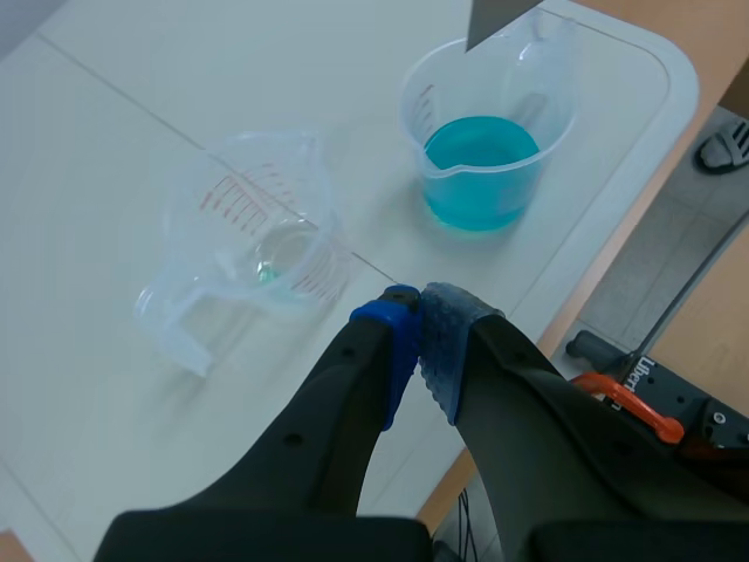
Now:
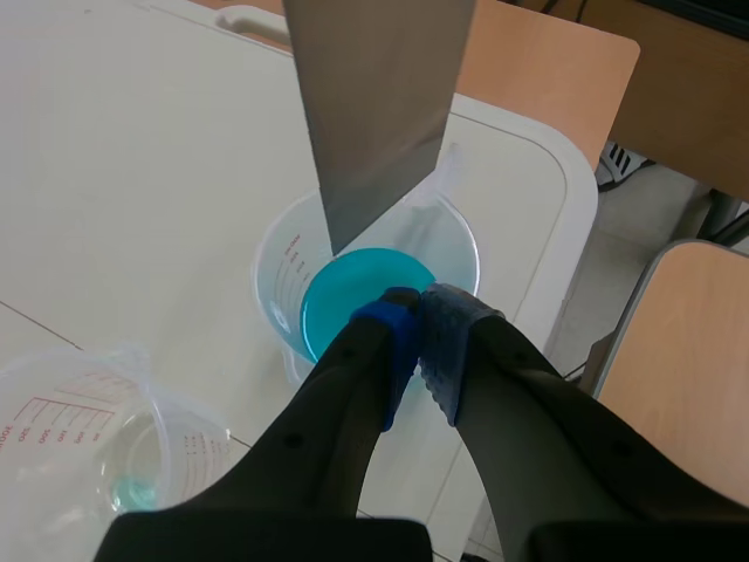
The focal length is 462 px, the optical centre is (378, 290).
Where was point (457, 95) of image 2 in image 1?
[584, 8]
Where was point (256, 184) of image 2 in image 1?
[392, 69]
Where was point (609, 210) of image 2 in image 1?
[721, 194]
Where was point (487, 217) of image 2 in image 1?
[591, 112]
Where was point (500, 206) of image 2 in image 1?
[605, 104]
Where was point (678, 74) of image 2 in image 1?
out of view
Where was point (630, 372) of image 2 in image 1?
[705, 313]
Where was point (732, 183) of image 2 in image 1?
out of view
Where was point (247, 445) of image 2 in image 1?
[361, 263]
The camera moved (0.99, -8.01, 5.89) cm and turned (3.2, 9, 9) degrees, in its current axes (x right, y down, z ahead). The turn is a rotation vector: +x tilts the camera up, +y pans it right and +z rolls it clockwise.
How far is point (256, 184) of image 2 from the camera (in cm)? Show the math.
Match in image 1: (392, 69)
Lens distortion: small
With the camera's turn undone = (392, 69) rotated by (-3.2, -9, -9) degrees = (287, 103)
Disparity in y = 103 − 184 = -81 px
Pixels from centre = 103 − 290 = -187 px
Depth = (focal length × move down − pixels from centre × move ahead) ÷ disparity = (462 × (-8.01) − (-187) × 5.89) ÷ (-81) = (-3700.62 − (-1101.43)) ÷ (-81) = -2599.19 ÷ (-81) = 32.1 cm
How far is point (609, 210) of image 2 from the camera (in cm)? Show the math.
Match in image 1: (721, 194)
Lens distortion: small
With the camera's turn undone = (721, 194) rotated by (-3.2, -9, -9) degrees = (602, 186)
Disparity in y = 186 − 210 = -24 px
Pixels from centre = 186 − 290 = -104 px
Depth = (focal length × move down − pixels from centre × move ahead) ÷ disparity = (462 × (-8.01) − (-104) × 5.89) ÷ (-24) = (-3700.62 − (-612.56)) ÷ (-24) = -3088.06 ÷ (-24) = 128.7 cm
